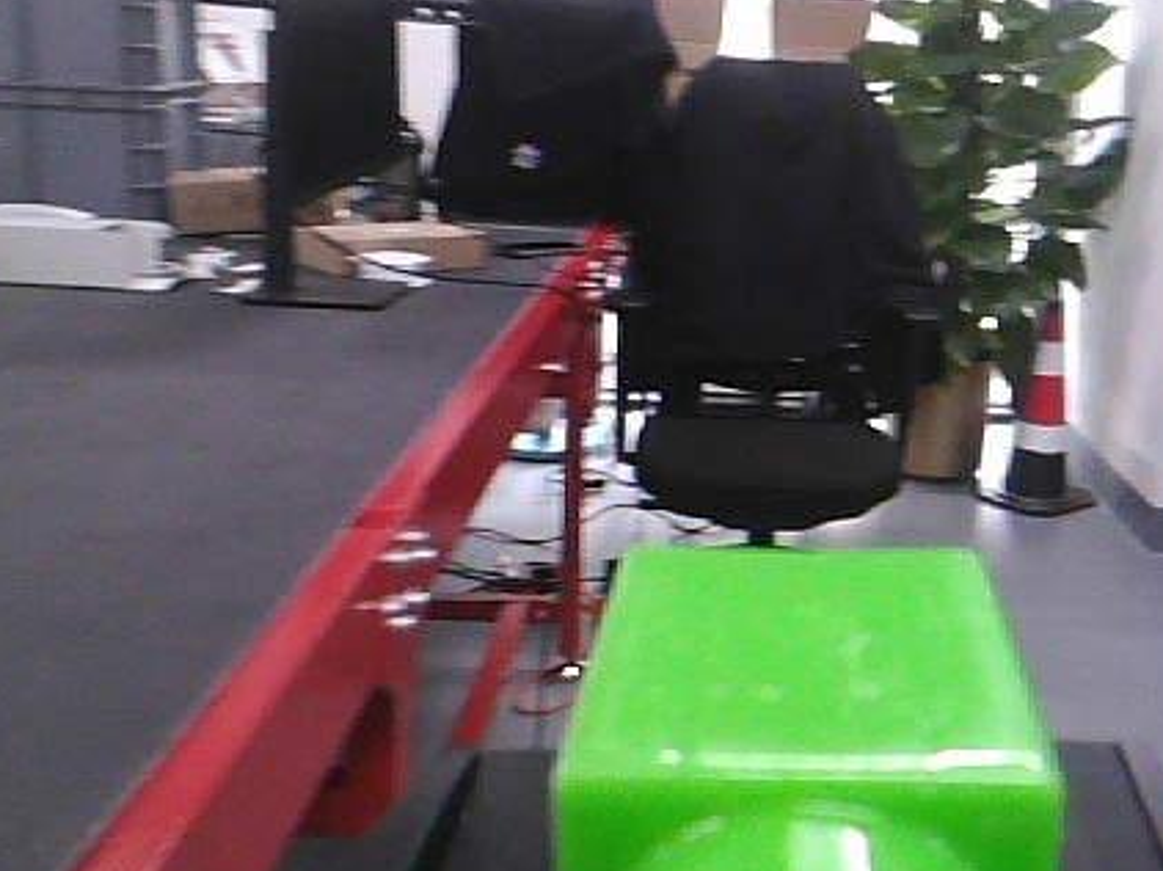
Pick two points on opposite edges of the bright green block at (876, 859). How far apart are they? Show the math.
True size ~ 3.2 cm
Edge pixels: (554, 855), (1058, 862)
Size in pixels = sqrt((1058 - 554)**2 + (862 - 855)**2) = 504 px
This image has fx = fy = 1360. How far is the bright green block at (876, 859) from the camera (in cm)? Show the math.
Depth = focal length * true size / size in pixels = 1360 * 3.2 / 504 = 8.6 cm
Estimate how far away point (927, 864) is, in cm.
8.6
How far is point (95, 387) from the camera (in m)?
1.286
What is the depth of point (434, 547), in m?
1.029
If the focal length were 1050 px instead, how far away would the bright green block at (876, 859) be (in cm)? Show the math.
Depth = focal length * true size / size in pixels = 1050 * 3.2 / 504 = 6.7 cm
